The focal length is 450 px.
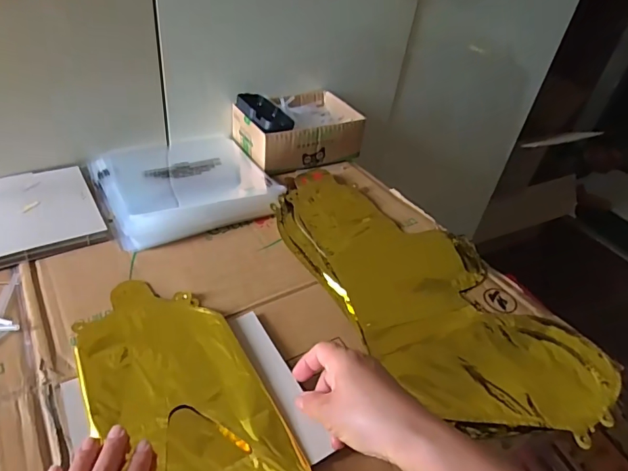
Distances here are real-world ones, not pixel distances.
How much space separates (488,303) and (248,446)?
32.9 centimetres

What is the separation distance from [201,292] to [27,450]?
0.21m

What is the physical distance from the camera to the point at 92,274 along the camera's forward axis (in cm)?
50.8

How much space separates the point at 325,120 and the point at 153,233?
38.6 cm

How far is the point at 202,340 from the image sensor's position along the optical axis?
0.44 m

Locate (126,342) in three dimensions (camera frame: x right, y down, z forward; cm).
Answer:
(-18.4, 10.5, 43.0)

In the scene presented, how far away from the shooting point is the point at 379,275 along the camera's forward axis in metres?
0.56

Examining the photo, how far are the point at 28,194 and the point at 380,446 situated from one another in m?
0.54

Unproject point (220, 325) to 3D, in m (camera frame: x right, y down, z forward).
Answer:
(-0.095, 0.092, 0.454)

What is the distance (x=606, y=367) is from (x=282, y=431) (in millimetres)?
346

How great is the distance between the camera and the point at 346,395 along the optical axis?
34.5cm

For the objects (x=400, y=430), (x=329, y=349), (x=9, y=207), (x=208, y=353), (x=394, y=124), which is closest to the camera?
(x=400, y=430)

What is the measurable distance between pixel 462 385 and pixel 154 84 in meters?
0.63

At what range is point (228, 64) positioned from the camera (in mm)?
807

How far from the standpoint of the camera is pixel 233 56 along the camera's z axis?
0.81 m

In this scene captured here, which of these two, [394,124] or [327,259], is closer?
[327,259]

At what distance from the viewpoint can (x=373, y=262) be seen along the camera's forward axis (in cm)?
57.3

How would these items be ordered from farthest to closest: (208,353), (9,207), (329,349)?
(9,207) → (208,353) → (329,349)

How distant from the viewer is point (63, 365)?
0.41 meters

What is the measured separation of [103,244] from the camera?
0.55 meters

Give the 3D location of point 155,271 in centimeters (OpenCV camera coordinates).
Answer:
(-18.6, 4.2, 52.0)

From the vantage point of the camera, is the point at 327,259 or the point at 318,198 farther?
the point at 318,198

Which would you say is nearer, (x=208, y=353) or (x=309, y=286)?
(x=208, y=353)
